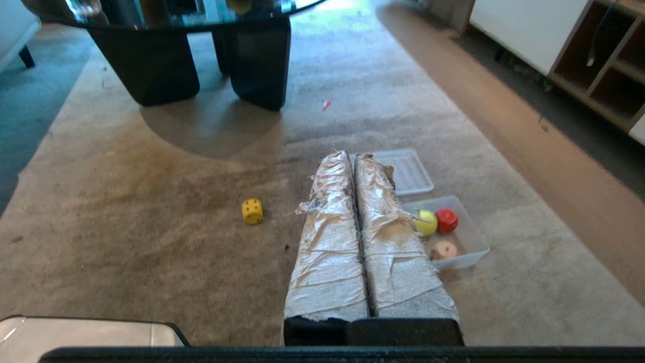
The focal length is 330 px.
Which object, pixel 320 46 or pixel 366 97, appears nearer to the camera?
pixel 366 97

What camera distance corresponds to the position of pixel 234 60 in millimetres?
1167

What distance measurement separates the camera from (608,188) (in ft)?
3.390

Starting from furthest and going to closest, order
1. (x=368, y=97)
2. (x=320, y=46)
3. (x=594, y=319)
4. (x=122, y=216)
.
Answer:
(x=320, y=46) → (x=368, y=97) → (x=122, y=216) → (x=594, y=319)

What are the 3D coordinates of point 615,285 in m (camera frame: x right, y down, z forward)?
(0.721, 0.251, 0.803)

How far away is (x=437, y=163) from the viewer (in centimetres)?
107.6

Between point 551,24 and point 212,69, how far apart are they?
139.1cm

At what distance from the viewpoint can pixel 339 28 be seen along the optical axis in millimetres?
1812

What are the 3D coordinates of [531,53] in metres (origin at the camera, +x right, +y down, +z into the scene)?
(0.872, -0.548, 1.359)

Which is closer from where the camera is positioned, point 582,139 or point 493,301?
point 493,301

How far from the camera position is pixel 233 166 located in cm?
103.5

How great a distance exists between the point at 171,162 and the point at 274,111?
41.9 cm

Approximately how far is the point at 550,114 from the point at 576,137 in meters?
0.150

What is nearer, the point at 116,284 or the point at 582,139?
the point at 116,284

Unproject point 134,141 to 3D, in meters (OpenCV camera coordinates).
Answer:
(-0.647, -0.146, 1.109)

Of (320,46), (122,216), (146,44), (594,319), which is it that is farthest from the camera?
(320,46)

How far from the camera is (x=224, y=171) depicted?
1.020 metres

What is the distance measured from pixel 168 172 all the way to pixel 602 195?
1357mm

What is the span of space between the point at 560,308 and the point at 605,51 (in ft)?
3.093

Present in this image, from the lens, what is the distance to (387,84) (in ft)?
4.637

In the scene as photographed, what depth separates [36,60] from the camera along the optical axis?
1466 millimetres

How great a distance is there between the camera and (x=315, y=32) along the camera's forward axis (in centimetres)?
176.9

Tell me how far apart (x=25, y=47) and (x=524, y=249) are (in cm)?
211.6
